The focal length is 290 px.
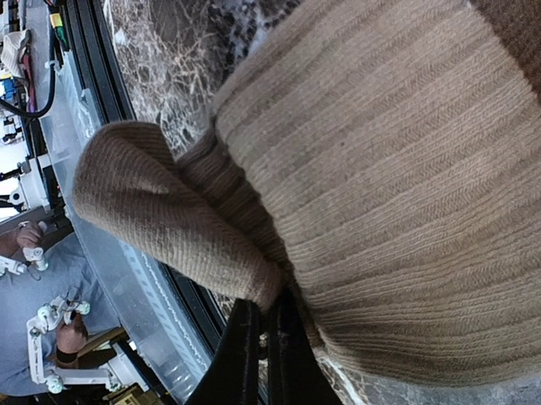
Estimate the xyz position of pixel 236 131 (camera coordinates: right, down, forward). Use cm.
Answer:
(-0.6, -1.7, 6.7)

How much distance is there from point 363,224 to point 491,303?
3.0cm

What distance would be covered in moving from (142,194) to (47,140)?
0.539 meters

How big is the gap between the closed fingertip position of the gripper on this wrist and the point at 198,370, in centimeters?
19.6

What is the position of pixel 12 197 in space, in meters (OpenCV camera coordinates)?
(-0.738, -0.016, 0.636)

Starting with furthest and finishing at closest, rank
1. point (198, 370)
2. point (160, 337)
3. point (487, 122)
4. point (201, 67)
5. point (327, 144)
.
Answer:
point (160, 337) > point (198, 370) > point (201, 67) > point (327, 144) > point (487, 122)

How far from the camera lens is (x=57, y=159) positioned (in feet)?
1.292

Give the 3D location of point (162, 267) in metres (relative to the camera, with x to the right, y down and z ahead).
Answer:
(-0.065, 0.042, 0.179)

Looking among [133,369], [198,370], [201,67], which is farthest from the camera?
[133,369]

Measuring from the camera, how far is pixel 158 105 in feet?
0.362

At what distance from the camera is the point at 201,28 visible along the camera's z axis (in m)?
0.077

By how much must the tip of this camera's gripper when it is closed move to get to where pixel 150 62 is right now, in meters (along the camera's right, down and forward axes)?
(-0.047, -0.088, 0.023)

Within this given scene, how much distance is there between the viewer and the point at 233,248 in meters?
0.072

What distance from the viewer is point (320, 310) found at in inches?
2.77

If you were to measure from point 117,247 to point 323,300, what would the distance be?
23.3 centimetres

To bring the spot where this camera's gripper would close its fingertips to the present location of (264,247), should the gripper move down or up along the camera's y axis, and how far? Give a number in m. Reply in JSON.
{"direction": "up", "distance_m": 0.018}

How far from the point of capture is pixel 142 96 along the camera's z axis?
0.117 m

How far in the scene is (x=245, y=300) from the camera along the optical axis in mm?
71

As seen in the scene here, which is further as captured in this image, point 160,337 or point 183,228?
point 160,337

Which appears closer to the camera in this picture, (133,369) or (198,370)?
(198,370)

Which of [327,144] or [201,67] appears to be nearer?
[327,144]

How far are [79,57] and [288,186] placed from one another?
0.207 metres

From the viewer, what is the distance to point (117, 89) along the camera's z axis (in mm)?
136

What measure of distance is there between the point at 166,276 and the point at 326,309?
0.461 feet

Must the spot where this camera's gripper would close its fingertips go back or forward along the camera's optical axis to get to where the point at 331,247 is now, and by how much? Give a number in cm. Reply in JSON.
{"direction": "back", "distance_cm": 2.0}

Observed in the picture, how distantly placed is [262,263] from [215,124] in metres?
0.038

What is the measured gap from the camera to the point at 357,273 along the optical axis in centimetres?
5.8
